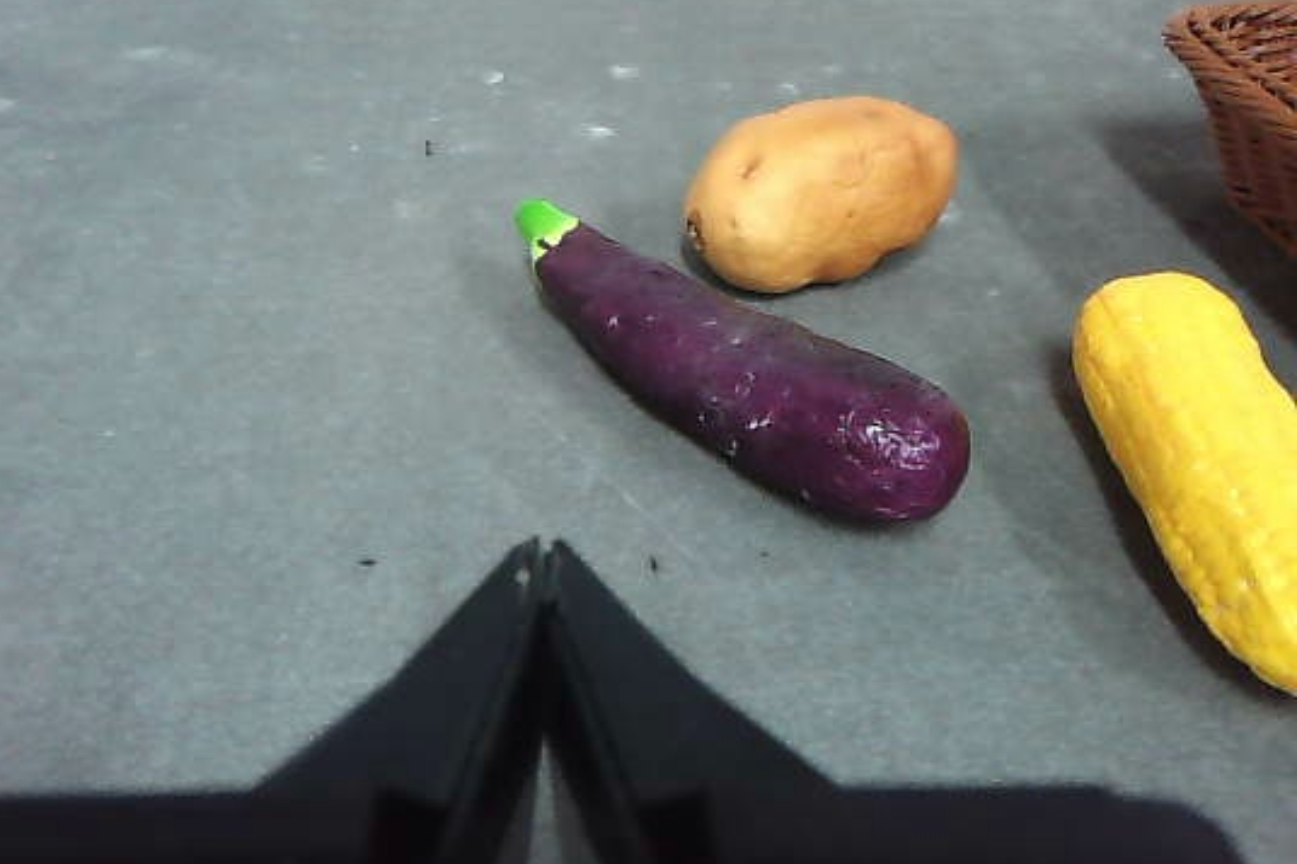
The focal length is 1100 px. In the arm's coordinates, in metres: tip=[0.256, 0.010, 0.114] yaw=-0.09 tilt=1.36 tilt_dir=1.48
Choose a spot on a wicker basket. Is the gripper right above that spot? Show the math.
Wicker basket: at (1235, 49)
Where the gripper would land: below the image
Offset right in the image: about 0.235 m
Offset up in the image: about 0.274 m
Image right, in the arm's axes = (cos(yaw), sin(yaw)) = (cos(-0.09), sin(-0.09)) = (0.996, -0.090)
Image up, in the arm's axes = (-sin(yaw), cos(yaw)) = (0.090, 0.996)
Move = offset right * image right + offset up * image up = 0.235 * (0.996, -0.090) + 0.274 * (0.090, 0.996) = (0.259, 0.252) m
Target = tip + move = (0.256, 0.010) + (0.259, 0.252) = (0.515, 0.262) m
Distance to move = sqrt(0.259^2 + 0.252^2) = 0.361 m
Lined up (within 0.02 m)? 0.361 >= 0.02, so no
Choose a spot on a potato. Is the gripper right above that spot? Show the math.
Potato: at (809, 189)
Where the gripper would land: below the image
Offset right in the image: about 0.084 m
Offset up in the image: about 0.224 m
Image right, in the arm's axes = (cos(yaw), sin(yaw)) = (cos(-0.09), sin(-0.09)) = (0.996, -0.090)
Image up, in the arm's axes = (-sin(yaw), cos(yaw)) = (0.090, 0.996)
Move = offset right * image right + offset up * image up = 0.084 * (0.996, -0.090) + 0.224 * (0.090, 0.996) = (0.104, 0.216) m
Target = tip + move = (0.256, 0.010) + (0.104, 0.216) = (0.360, 0.226) m
Distance to move = sqrt(0.104^2 + 0.216^2) = 0.240 m
Lined up (within 0.02 m)? 0.240 >= 0.02, so no
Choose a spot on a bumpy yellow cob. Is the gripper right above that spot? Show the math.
Bumpy yellow cob: at (1191, 412)
Where the gripper would land: below the image
Offset right in the image: about 0.155 m
Offset up in the image: about 0.117 m
Image right, in the arm's axes = (cos(yaw), sin(yaw)) = (cos(-0.09), sin(-0.09)) = (0.996, -0.090)
Image up, in the arm's axes = (-sin(yaw), cos(yaw)) = (0.090, 0.996)
Move = offset right * image right + offset up * image up = 0.155 * (0.996, -0.090) + 0.117 * (0.090, 0.996) = (0.165, 0.103) m
Target = tip + move = (0.256, 0.010) + (0.165, 0.103) = (0.421, 0.113) m
Distance to move = sqrt(0.165^2 + 0.103^2) = 0.195 m
Lined up (within 0.02 m)? 0.195 >= 0.02, so no
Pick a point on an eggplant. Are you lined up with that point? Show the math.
Eggplant: at (809, 415)
Where the gripper would land: below the image
Offset right in the image: about 0.064 m
Offset up in the image: about 0.121 m
Image right, in the arm's axes = (cos(yaw), sin(yaw)) = (cos(-0.09), sin(-0.09)) = (0.996, -0.090)
Image up, in the arm's axes = (-sin(yaw), cos(yaw)) = (0.090, 0.996)
Move = offset right * image right + offset up * image up = 0.064 * (0.996, -0.090) + 0.121 * (0.090, 0.996) = (0.075, 0.115) m
Target = tip + move = (0.256, 0.010) + (0.075, 0.115) = (0.331, 0.125) m
Distance to move = sqrt(0.075^2 + 0.115^2) = 0.137 m
Lined up (within 0.02 m)? 0.137 >= 0.02, so no
